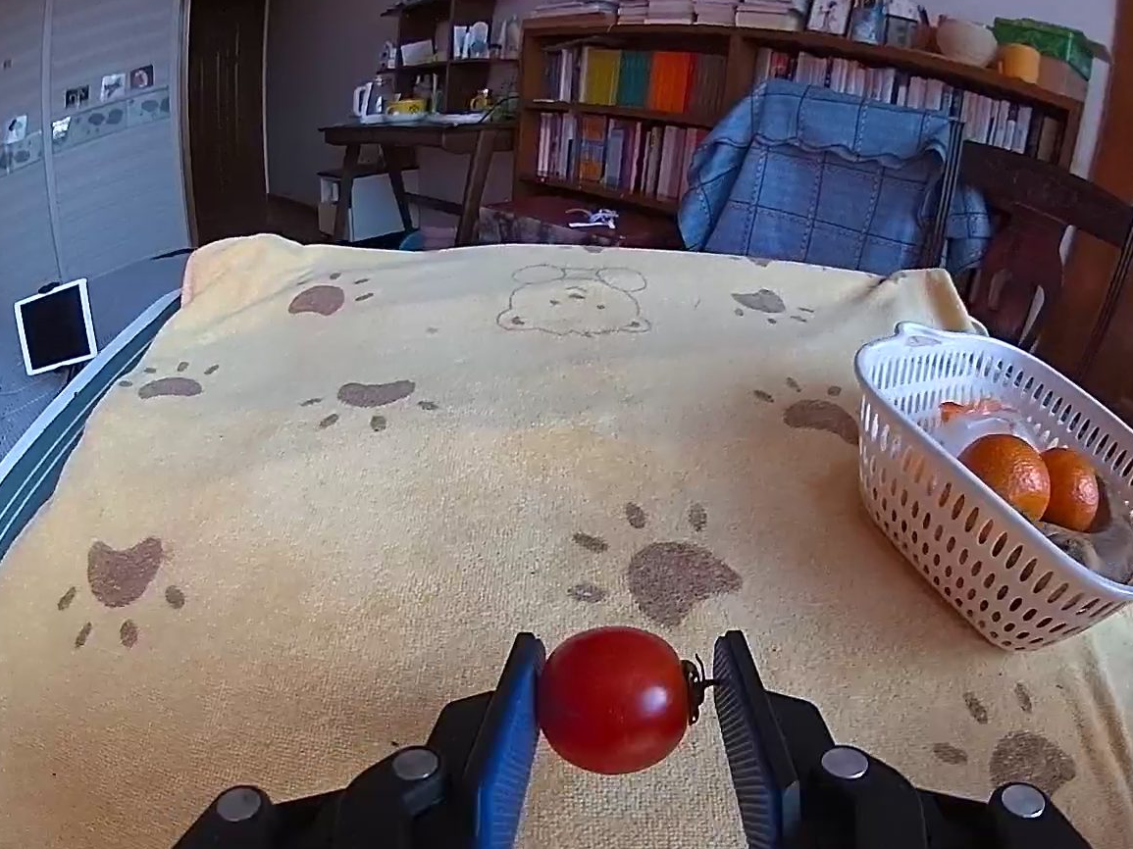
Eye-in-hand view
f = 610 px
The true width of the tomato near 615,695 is twenty-nine millimetres.
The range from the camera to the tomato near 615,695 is one hundred two millimetres.
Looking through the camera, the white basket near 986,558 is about one hundred eighty-nine millimetres away.
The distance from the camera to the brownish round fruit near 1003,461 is one hundred eighty-three millimetres.
